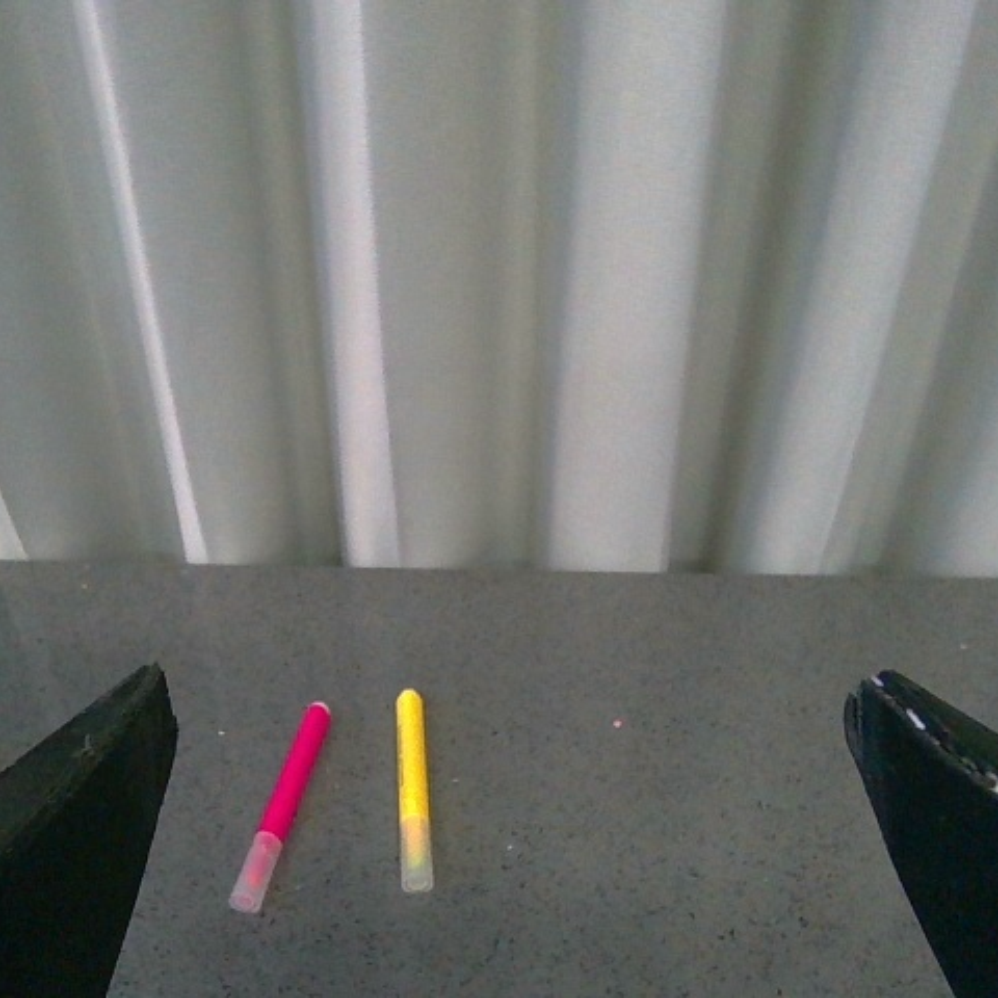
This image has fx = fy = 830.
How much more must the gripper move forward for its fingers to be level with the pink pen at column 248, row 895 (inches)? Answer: 6.9
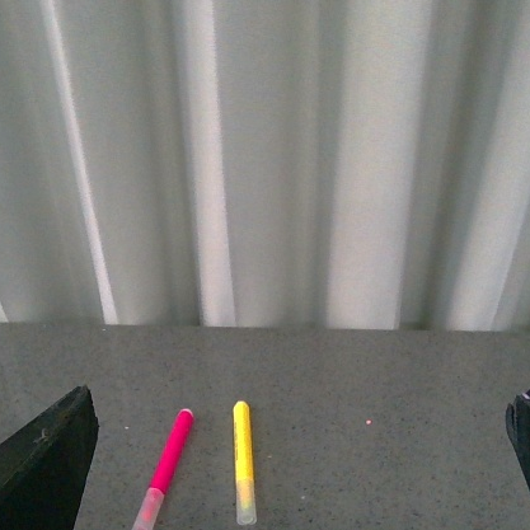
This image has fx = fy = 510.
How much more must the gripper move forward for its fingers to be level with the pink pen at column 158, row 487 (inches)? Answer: 8.2
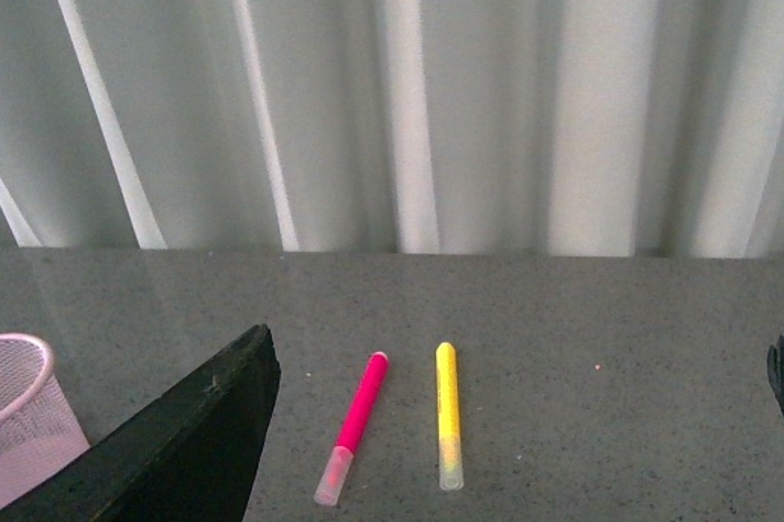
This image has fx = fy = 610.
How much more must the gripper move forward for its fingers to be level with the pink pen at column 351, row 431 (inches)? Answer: 8.7
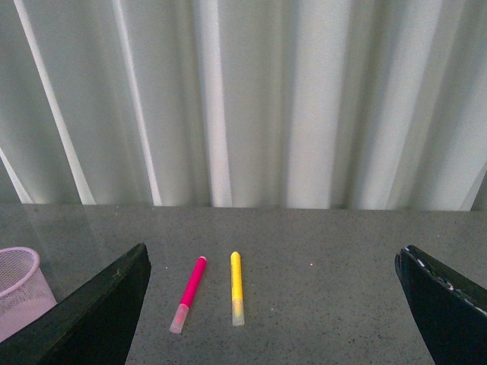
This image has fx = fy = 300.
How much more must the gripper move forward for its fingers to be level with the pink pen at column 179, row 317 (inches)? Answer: 7.4
